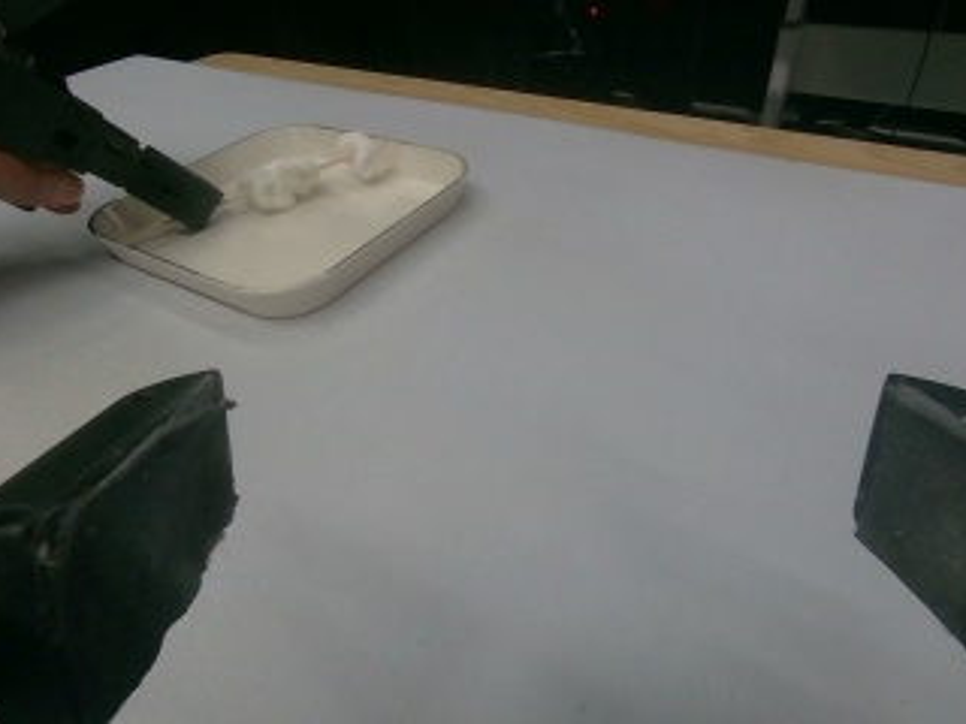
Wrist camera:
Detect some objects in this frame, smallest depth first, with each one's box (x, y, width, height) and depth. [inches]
- white rectangular tray: [91, 127, 374, 190]; 12.1 in
- white cotton stem: [220, 133, 172, 81]; 14.0 in

